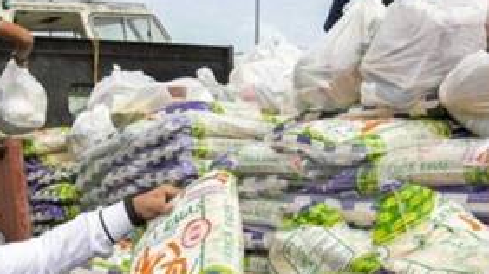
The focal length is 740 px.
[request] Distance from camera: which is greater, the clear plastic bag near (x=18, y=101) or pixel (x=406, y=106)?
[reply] the clear plastic bag near (x=18, y=101)
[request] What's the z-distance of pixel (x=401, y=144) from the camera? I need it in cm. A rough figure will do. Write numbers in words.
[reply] one hundred ninety-two centimetres
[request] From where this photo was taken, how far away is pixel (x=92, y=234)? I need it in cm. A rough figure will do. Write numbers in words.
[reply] two hundred seven centimetres
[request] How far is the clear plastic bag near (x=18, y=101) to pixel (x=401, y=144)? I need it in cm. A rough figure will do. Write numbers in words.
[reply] two hundred fourteen centimetres
